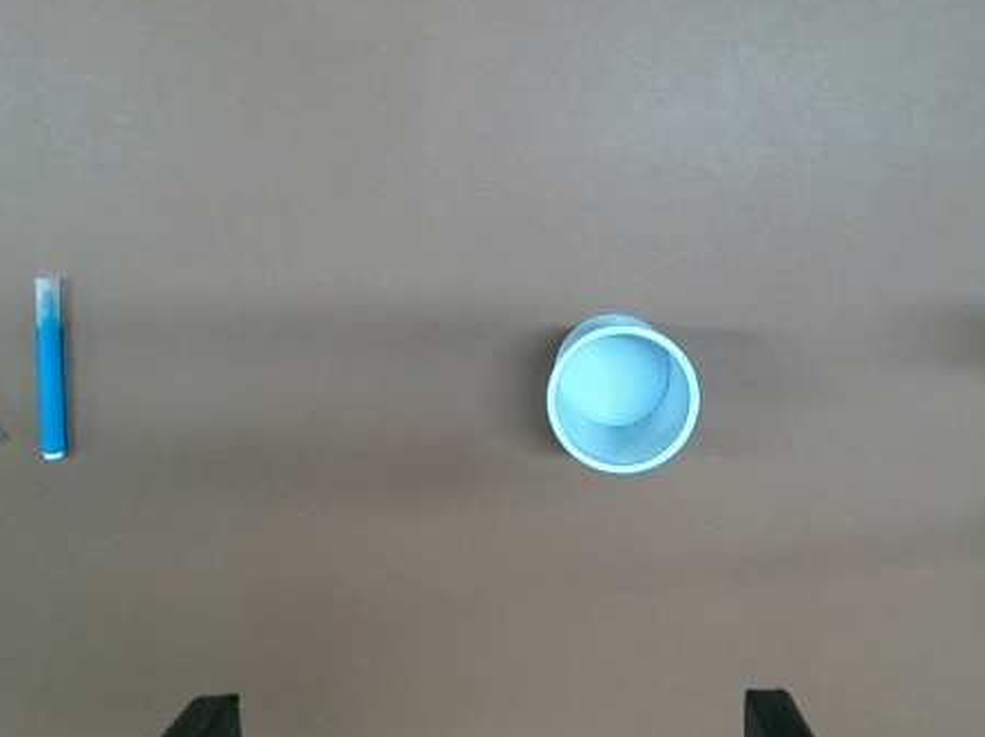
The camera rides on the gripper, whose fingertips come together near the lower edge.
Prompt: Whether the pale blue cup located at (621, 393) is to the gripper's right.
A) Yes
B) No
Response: A

